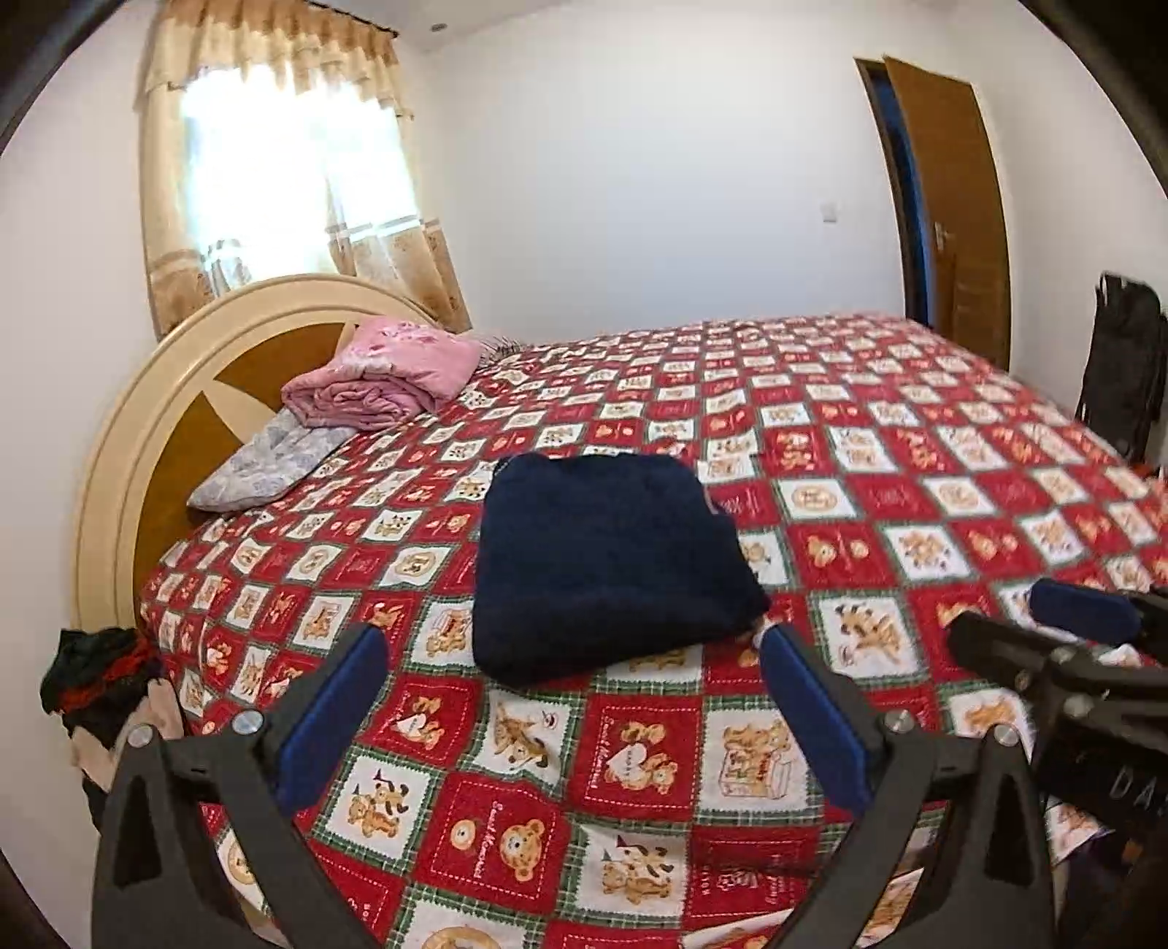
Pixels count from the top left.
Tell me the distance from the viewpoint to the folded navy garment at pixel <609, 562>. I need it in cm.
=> It's about 35.9cm away.
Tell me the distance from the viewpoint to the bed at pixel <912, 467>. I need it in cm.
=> It's about 44.4cm away.
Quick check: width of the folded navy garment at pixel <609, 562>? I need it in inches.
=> Roughly 8.6in.
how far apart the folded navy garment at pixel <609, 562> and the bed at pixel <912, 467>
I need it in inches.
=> It's about 16.5in.
